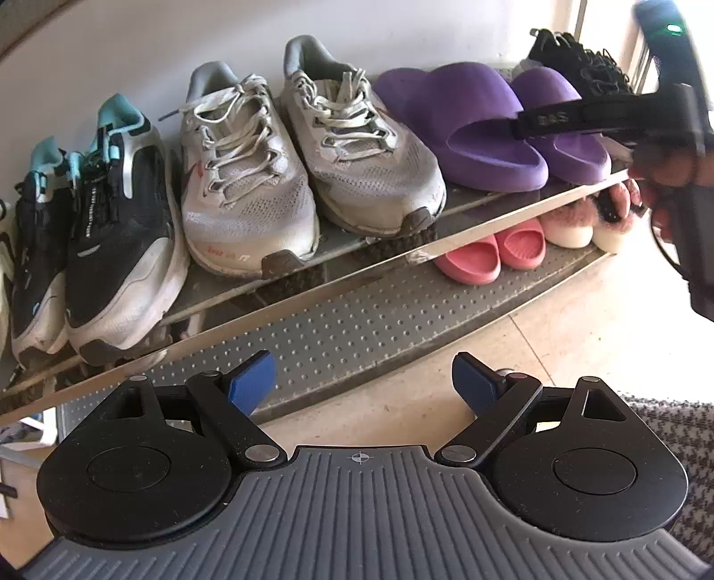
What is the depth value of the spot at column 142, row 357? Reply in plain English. Maybe 20 centimetres.
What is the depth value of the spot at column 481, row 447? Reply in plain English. Maybe 6 centimetres.
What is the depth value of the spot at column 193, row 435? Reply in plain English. Maybe 6 centimetres.
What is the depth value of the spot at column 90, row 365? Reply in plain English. Maybe 19 centimetres.
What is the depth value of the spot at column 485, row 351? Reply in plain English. Maybe 53 centimetres.
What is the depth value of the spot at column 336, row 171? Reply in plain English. Maybe 23 centimetres.
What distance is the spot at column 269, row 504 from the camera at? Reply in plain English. Approximately 5 centimetres.
